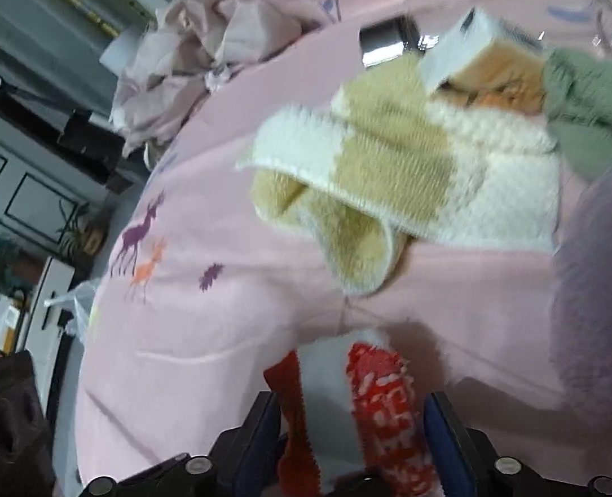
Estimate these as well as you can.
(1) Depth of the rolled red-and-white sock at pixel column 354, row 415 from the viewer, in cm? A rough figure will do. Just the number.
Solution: 11
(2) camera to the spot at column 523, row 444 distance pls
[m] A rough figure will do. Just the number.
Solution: 0.09
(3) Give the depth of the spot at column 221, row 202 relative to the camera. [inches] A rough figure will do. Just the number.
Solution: 12
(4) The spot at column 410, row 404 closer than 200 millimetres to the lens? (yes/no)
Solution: yes
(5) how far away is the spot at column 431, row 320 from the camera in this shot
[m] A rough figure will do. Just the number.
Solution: 0.14
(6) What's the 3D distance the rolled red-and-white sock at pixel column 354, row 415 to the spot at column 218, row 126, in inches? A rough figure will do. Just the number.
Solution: 15
